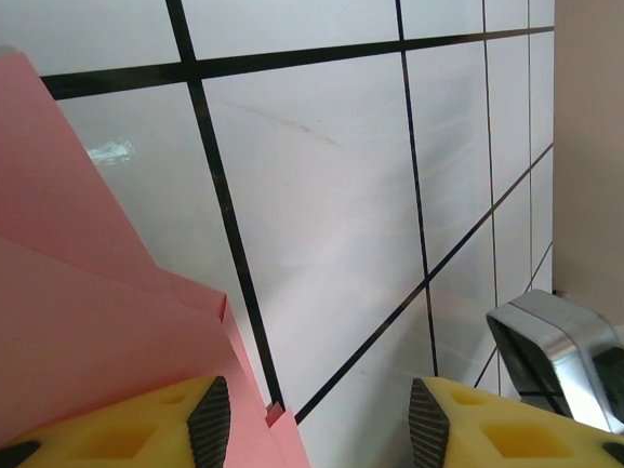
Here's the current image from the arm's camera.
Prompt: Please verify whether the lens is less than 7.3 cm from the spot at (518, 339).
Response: No

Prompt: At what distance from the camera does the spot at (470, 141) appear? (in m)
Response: Approximately 0.228 m.

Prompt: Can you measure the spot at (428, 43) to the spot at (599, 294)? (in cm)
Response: Roughly 46.2 cm in a straight line.

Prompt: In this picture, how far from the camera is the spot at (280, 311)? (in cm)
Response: Approximately 12.0 cm.

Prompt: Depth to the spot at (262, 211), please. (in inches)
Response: 4.4 in.

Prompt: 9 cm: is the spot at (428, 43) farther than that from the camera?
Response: Yes

